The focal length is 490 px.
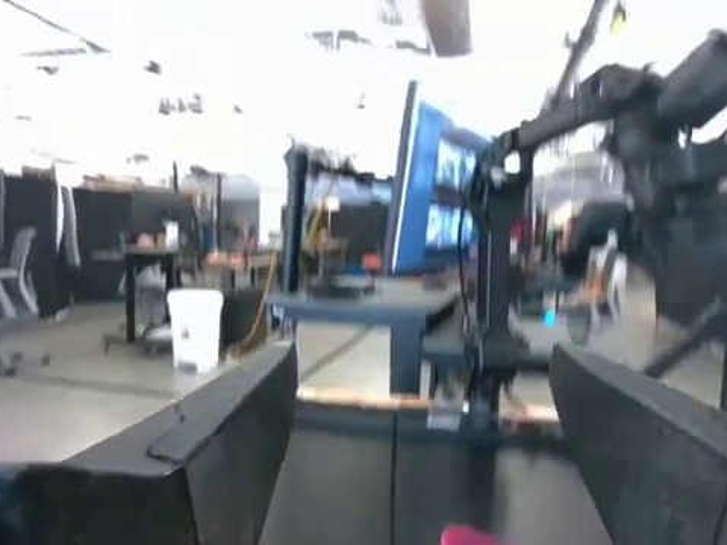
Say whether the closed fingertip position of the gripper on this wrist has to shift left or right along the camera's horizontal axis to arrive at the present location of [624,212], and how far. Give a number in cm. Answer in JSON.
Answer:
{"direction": "right", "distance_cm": 23.2}

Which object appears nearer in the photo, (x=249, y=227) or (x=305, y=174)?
(x=305, y=174)

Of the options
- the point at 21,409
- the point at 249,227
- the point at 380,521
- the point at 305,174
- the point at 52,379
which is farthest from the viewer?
the point at 249,227

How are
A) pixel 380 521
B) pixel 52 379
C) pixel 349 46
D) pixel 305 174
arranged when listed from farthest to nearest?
pixel 349 46
pixel 52 379
pixel 305 174
pixel 380 521

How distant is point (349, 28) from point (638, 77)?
187.12 inches

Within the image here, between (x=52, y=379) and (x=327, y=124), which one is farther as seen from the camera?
(x=327, y=124)

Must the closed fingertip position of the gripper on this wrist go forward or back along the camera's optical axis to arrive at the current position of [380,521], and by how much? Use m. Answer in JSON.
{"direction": "forward", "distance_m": 0.418}

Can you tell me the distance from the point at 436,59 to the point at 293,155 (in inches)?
147.81

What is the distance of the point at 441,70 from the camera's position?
4.606 metres

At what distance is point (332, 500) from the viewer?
57.0cm

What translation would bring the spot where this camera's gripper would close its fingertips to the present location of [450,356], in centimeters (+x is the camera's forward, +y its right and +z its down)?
(107.2, 19.7, 18.3)

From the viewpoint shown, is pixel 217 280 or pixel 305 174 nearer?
pixel 305 174

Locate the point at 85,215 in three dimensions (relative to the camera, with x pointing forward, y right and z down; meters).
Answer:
(5.399, -3.008, -0.616)

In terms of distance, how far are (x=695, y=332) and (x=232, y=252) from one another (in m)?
5.284

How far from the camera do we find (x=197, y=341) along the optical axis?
4098 mm

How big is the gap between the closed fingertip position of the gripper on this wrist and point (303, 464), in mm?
602

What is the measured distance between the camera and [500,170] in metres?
0.721

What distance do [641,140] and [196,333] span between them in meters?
4.035

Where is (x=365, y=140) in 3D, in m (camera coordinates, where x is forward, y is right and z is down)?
(5.573, 0.029, -1.500)

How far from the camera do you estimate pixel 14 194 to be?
4999mm

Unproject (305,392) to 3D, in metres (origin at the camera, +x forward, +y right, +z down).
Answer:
(0.934, -0.110, 0.228)

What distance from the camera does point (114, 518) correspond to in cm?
4.6

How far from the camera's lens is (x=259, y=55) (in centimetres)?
530.9

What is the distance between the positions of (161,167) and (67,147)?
1.003 metres

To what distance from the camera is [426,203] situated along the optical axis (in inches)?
44.23

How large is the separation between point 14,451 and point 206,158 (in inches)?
151.73

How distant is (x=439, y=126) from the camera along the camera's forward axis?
3.578 ft
